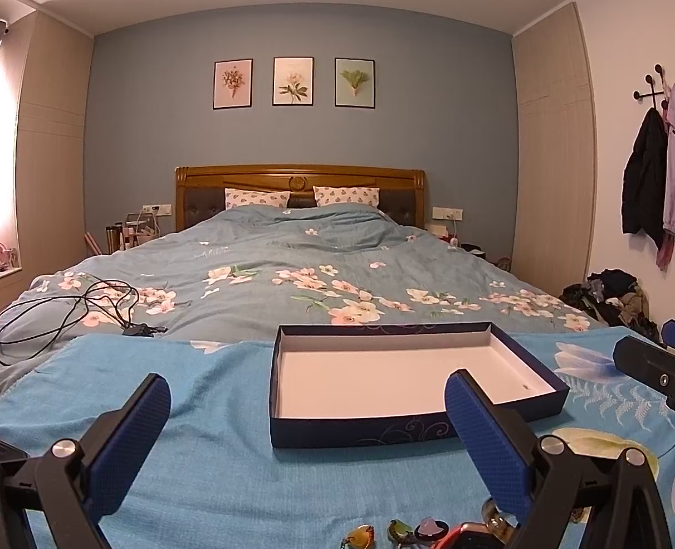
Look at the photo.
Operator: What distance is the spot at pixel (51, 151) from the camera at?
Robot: Approx. 6 ft.
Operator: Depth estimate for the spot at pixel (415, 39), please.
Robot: Approx. 7 ft.
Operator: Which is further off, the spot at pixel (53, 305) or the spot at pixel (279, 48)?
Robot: The spot at pixel (279, 48).
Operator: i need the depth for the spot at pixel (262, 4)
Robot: Approx. 7 ft.
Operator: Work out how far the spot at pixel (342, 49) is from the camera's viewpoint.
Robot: Approx. 7 ft.
